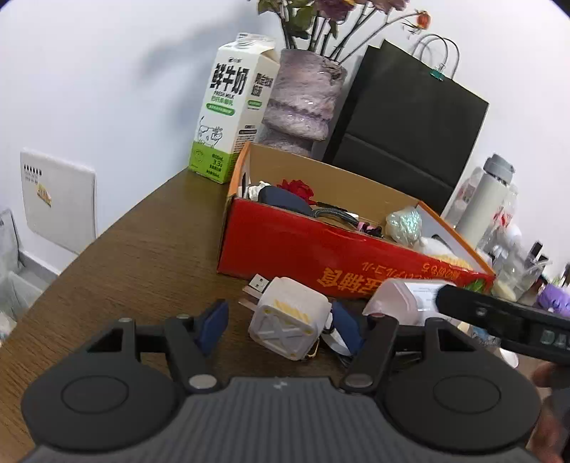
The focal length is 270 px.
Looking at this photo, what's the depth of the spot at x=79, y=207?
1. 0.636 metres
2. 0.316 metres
1
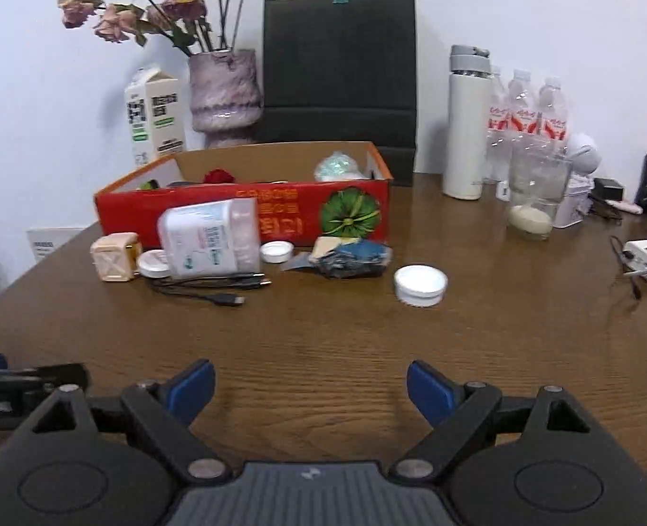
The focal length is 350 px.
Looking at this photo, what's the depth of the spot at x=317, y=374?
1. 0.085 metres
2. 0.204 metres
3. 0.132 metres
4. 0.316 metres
2
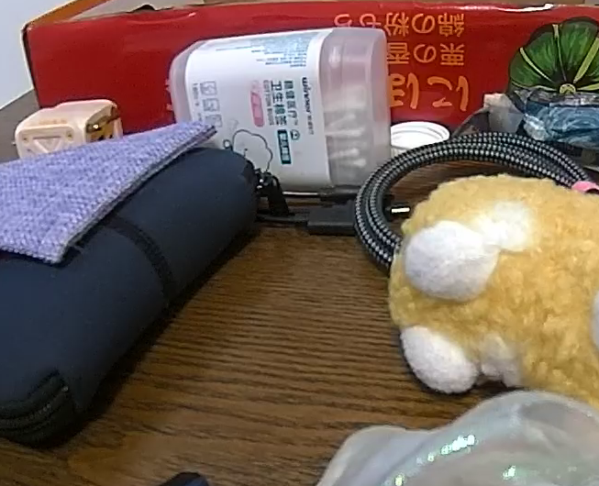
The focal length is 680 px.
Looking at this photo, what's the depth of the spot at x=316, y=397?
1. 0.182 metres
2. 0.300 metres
1
